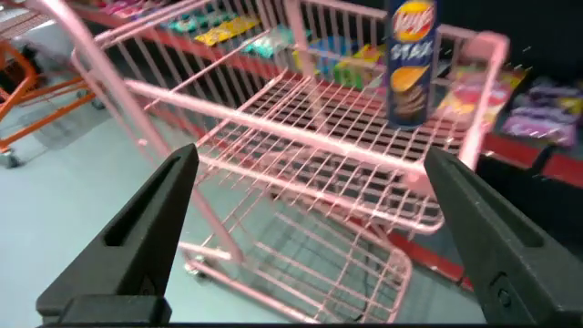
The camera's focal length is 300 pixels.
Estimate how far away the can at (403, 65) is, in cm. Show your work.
Actual size ≈ 5.8 cm
Edges: (387, 65), (433, 65)
Apparent size = 433 - 387 = 46 px
Depth = focal length * actual size / apparent size = 300 * 5.8 / 46 = 37.8 cm
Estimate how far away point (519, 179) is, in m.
0.62
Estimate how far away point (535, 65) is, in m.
0.70
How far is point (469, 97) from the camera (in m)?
0.62
